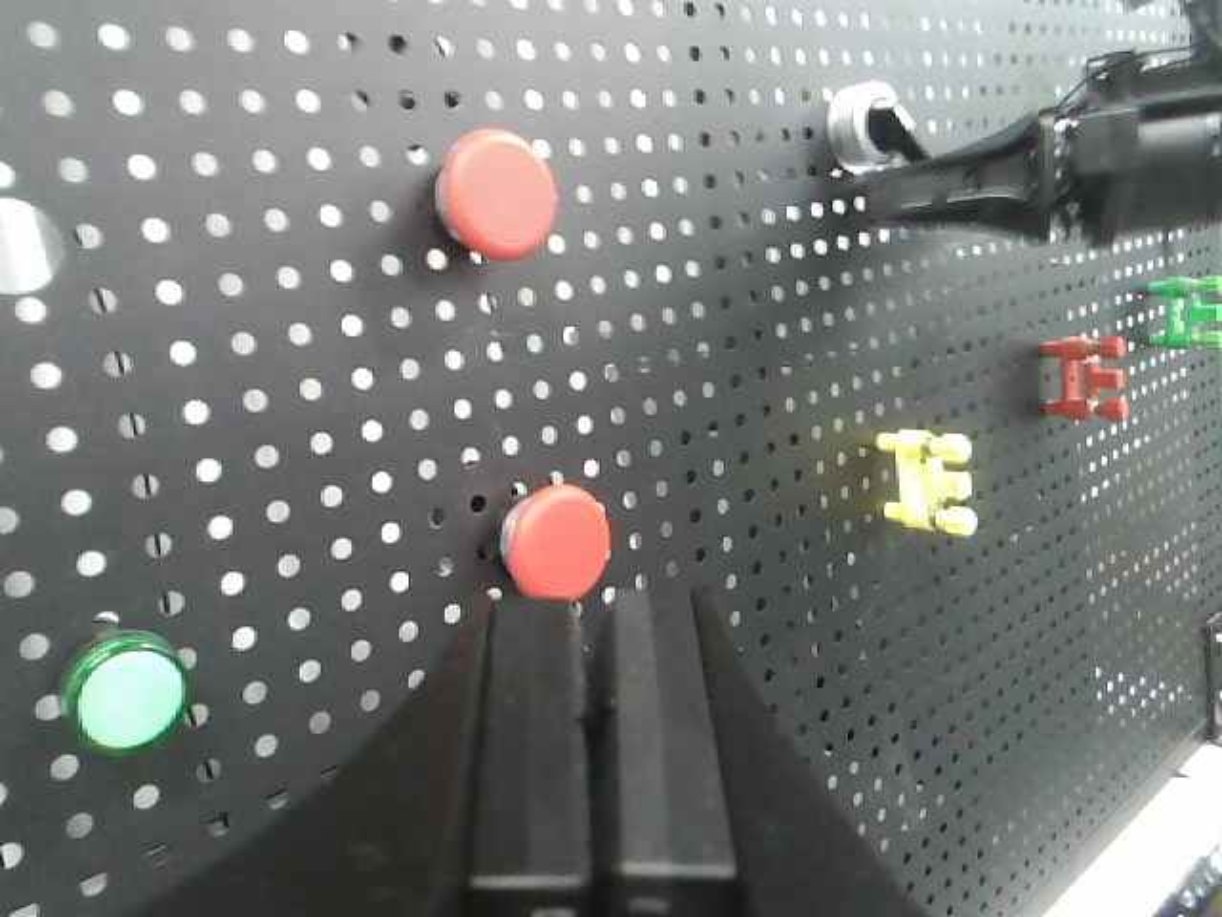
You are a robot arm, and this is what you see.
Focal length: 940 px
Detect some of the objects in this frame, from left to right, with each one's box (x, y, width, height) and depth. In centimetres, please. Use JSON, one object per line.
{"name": "black perforated board", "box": [0, 0, 1220, 917], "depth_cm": 27.3}
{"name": "green round button", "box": [63, 632, 126, 123], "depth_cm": 22.9}
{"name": "red round button", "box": [435, 128, 123, 132], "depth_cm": 28.3}
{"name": "red round button", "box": [500, 485, 111, 117], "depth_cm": 29.6}
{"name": "yellow plastic bracket", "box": [876, 430, 102, 107], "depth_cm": 40.7}
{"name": "red plastic bracket", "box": [1041, 336, 89, 86], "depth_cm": 52.5}
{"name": "green plastic bracket", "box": [1149, 275, 73, 75], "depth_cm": 61.4}

